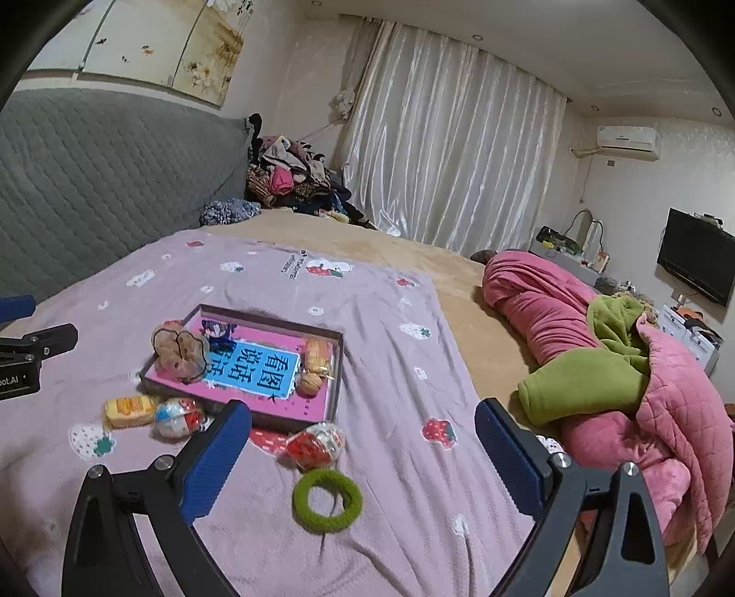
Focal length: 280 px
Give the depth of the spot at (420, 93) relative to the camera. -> 195.9 centimetres
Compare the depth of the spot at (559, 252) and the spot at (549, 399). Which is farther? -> the spot at (559, 252)
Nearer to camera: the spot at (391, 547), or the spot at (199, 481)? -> the spot at (199, 481)
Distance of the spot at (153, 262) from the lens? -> 63.7 centimetres
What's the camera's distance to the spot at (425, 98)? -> 198.8 centimetres
